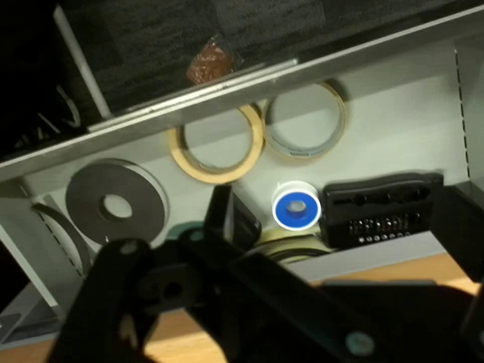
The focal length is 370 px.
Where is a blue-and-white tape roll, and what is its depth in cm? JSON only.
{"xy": [296, 202], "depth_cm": 41.7}
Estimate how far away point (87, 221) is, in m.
0.436
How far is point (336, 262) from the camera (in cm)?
38.3
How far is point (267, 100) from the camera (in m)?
0.371
